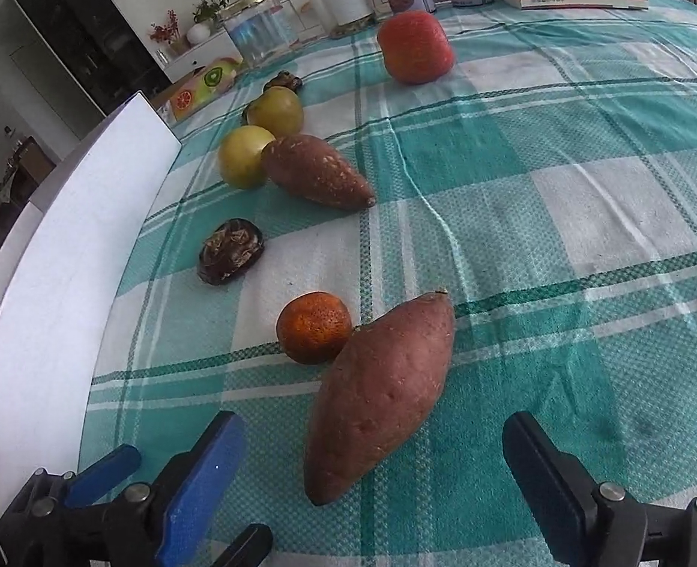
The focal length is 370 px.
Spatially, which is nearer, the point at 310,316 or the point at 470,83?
the point at 310,316

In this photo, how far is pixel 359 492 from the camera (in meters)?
0.13

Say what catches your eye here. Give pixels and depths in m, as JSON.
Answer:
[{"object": "pitted glossy mandarin", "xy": [314, 326], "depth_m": 0.146}, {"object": "table", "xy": [637, 214], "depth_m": 0.144}]

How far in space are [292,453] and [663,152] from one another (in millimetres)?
269

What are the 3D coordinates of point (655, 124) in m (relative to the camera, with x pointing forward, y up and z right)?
(0.169, 0.116, 0.204)

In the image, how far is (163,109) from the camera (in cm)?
50.7

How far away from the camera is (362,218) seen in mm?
210

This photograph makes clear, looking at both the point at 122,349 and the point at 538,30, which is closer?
the point at 122,349

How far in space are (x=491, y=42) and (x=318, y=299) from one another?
0.33 meters

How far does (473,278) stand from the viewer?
0.527 ft

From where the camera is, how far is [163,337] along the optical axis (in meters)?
0.23

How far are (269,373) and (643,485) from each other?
17.1 centimetres

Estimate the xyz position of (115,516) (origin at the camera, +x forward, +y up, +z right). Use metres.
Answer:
(0.056, -0.048, -0.052)

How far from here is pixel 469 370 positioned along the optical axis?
137mm

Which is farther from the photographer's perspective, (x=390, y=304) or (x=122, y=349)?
(x=122, y=349)

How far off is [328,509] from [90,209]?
1.041 feet

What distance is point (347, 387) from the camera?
0.12m

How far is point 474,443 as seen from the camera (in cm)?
12.1
